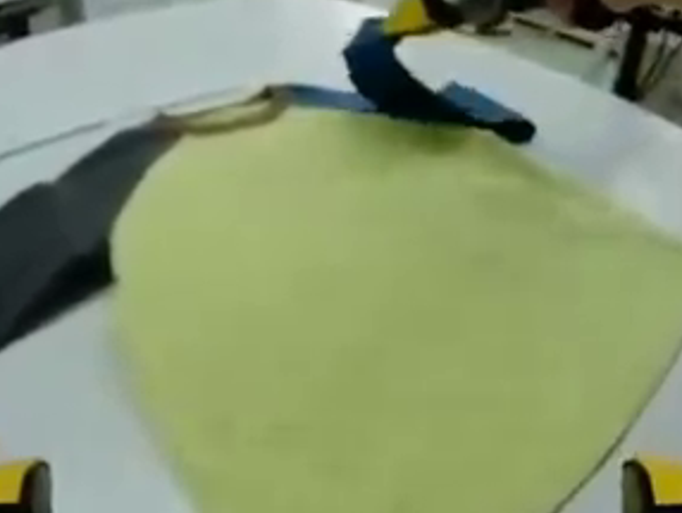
Prompt: Depth-wise, which is further back, the spot at (447, 51) or the spot at (118, 101)?
Response: spot at (447, 51)

Prompt: i need the depth for the spot at (585, 137)
In centimeters, please.
Response: 48.2

Prompt: At what distance from the camera does the spot at (211, 161) appear? In centimeters, please.
Response: 38.4

Prompt: How far into the scene is the spot at (637, 392), counting from the camera? In centimeters, please.
Response: 22.5

Prompt: Which object lies further away from the lens, the spot at (84, 213) or the spot at (160, 344)?
Response: spot at (84, 213)

Prompt: What is the Euclidean distance between the spot at (118, 101) and the spot at (447, 51)? In centimeters, please.
Response: 47.4

Prompt: How far is the spot at (160, 344) to the spot at (637, 392)? In centimeters, please.
Response: 24.4

